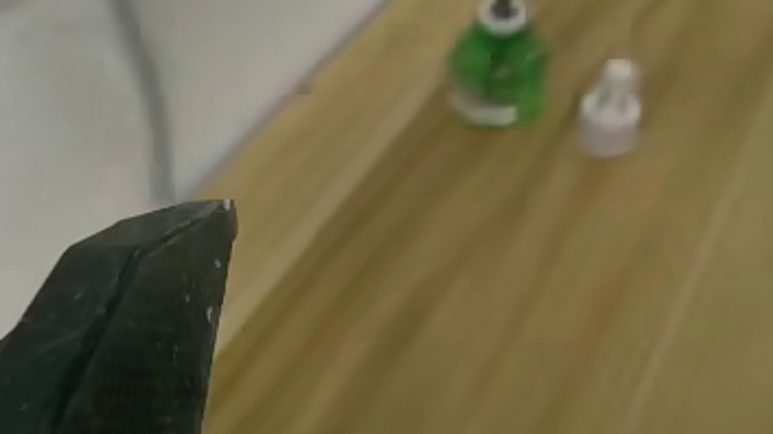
Ignore everything else; how wide is the white cap at (614, 108)?

Approx. 2.6 cm.

What would the white cap at (614, 108) measure tip to tip?

Approx. 4.1 cm.

Need depth of the white cap at (614, 108) from the camera.

Approx. 36.7 cm.

